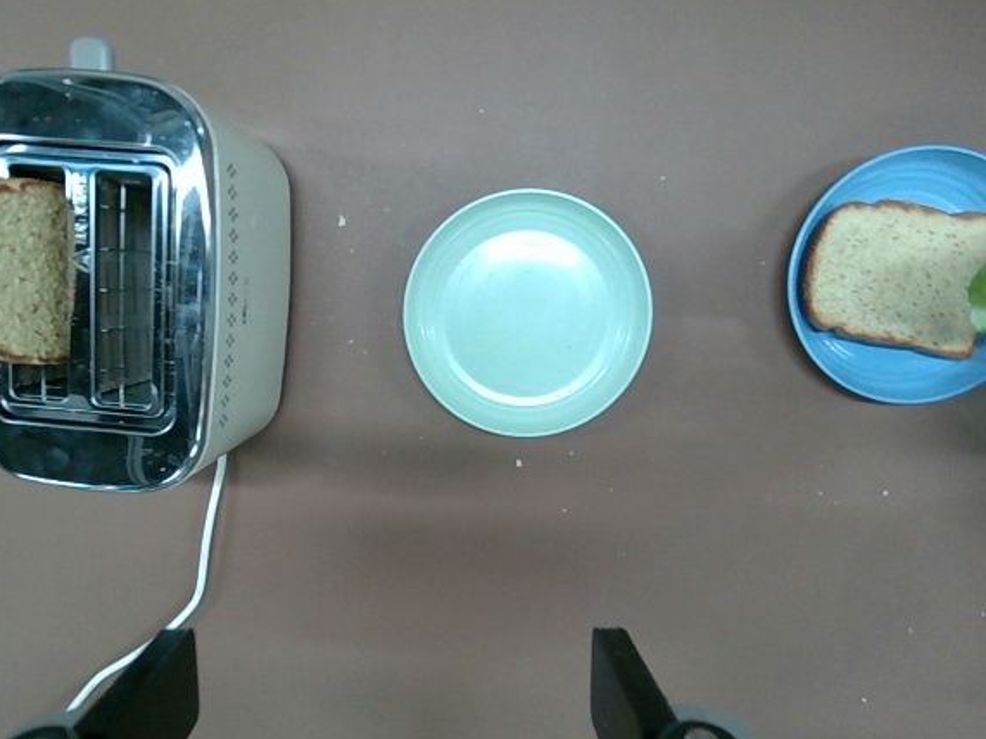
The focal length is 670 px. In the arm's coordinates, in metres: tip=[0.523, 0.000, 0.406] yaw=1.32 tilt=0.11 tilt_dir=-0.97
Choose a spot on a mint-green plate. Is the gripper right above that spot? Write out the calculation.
Mint-green plate: pixel (527, 304)
Spot straight below the gripper: (464, 378)
Error right in the image ≈ 0.053 m
Error up in the image ≈ 0.060 m
Image right, in the arm's axes = (cos(yaw), sin(yaw)) = (cos(1.32), sin(1.32)) = (0.248, 0.969)
Image up, in the arm's axes = (-sin(yaw), cos(yaw)) = (-0.969, 0.248)
Move = error right × image right + error up × image up = 0.053 × (0.248, 0.969) + 0.060 × (-0.969, 0.248) = (-0.045, 0.066) m
Target = tip + move = (0.523, 0.000) + (-0.045, 0.066) = (0.478, 0.066) m
Distance to move = √((-0.045)² + 0.066²) = 0.080 m
Lined up (within 0.02 m)? 0.080 ≥ 0.02, so no
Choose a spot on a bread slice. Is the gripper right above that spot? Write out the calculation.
Bread slice: pixel (2, 230)
Spot straight below the gripper: (464, 378)
Error right in the image ≈ -0.247 m
Error up in the image ≈ 0.117 m
Image right, in the arm's axes = (cos(yaw), sin(yaw)) = (cos(1.32), sin(1.32)) = (0.248, 0.969)
Image up, in the arm's axes = (-sin(yaw), cos(yaw)) = (-0.969, 0.248)
Move = error right × image right + error up × image up = -0.247 × (0.248, 0.969) + 0.117 × (-0.969, 0.248) = (-0.175, -0.210) m
Target = tip + move = (0.523, 0.000) + (-0.175, -0.210) = (0.348, -0.210) m
Distance to move = √((-0.175)² + (-0.210)²) = 0.273 m
Lined up (within 0.02 m)? 0.273 ≥ 0.02, so no
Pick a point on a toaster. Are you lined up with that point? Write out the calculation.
Toaster: pixel (170, 377)
Spot straight below the gripper: (464, 378)
Error right in the image ≈ -0.172 m
Error up in the image ≈ 0.029 m
Image right, in the arm's axes = (cos(yaw), sin(yaw)) = (cos(1.32), sin(1.32)) = (0.248, 0.969)
Image up, in the arm's axes = (-sin(yaw), cos(yaw)) = (-0.969, 0.248)
Move = error right × image right + error up × image up = -0.172 × (0.248, 0.969) + 0.029 × (-0.969, 0.248) = (-0.071, -0.159) m
Target = tip + move = (0.523, 0.000) + (-0.071, -0.159) = (0.452, -0.159) m
Distance to move = √((-0.071)² + (-0.159)²) = 0.174 m
Lined up (within 0.02 m)? 0.174 ≥ 0.02, so no
